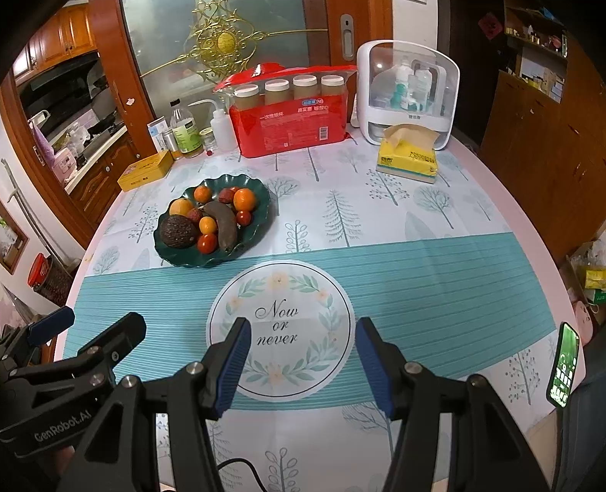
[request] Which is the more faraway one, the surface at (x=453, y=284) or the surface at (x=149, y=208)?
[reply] The surface at (x=149, y=208)
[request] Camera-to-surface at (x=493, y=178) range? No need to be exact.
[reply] 46 centimeters
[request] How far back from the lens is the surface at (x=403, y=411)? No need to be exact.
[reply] 5 centimeters
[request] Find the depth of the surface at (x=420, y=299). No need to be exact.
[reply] 29 centimeters
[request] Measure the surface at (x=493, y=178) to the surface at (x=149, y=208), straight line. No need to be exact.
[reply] 91 centimeters
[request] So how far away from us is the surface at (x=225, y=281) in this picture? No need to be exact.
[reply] 34 centimeters
